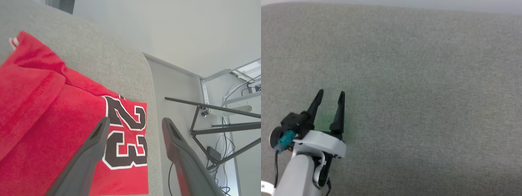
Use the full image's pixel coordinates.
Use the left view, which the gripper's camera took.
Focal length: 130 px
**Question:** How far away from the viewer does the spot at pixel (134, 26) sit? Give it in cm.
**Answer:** The depth is 50.6 cm.

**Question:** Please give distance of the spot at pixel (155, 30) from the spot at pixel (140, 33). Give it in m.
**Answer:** Looks like 0.055 m.

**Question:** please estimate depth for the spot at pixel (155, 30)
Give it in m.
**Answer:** It's 0.526 m away.

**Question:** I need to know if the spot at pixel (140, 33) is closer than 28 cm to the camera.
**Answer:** No

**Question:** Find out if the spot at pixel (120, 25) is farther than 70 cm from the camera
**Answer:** No

